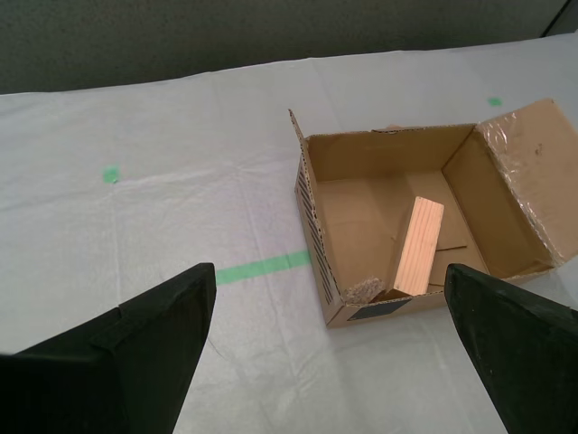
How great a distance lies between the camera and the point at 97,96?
1.819 feet

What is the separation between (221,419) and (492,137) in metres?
0.444

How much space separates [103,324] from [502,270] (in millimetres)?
482

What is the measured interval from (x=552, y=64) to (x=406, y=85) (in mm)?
337

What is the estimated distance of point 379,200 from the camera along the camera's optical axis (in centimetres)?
50.4

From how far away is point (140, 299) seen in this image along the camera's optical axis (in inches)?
3.10

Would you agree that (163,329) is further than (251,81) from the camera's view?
No

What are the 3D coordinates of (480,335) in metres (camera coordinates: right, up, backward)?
(0.046, -0.029, -0.089)

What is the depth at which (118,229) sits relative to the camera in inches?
17.68

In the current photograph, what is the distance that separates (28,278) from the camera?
408 mm

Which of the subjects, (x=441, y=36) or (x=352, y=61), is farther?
(x=441, y=36)

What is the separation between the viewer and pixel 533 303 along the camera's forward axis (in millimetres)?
77

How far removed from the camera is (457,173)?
50.5 cm

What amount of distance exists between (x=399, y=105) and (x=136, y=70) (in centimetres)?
56.1

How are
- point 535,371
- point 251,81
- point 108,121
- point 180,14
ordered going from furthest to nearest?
1. point 180,14
2. point 251,81
3. point 108,121
4. point 535,371

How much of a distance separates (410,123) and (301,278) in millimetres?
331

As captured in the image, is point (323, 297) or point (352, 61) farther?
point (352, 61)

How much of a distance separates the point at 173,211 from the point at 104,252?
0.097m

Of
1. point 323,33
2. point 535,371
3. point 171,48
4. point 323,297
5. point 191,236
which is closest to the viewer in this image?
point 535,371

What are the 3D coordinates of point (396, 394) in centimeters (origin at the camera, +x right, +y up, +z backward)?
(11.0, -19.4, -39.1)

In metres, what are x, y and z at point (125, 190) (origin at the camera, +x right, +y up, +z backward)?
(-0.232, 0.038, -0.477)

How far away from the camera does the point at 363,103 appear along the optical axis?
1.989ft

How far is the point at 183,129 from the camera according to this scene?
0.539 metres
